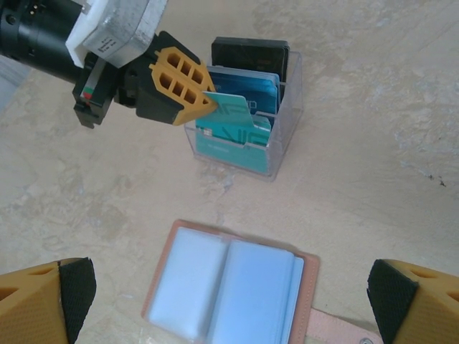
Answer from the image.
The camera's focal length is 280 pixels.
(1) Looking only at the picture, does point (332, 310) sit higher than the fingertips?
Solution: no
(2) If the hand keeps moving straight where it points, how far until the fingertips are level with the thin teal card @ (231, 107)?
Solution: ~17.5 cm
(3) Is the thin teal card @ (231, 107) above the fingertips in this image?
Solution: yes
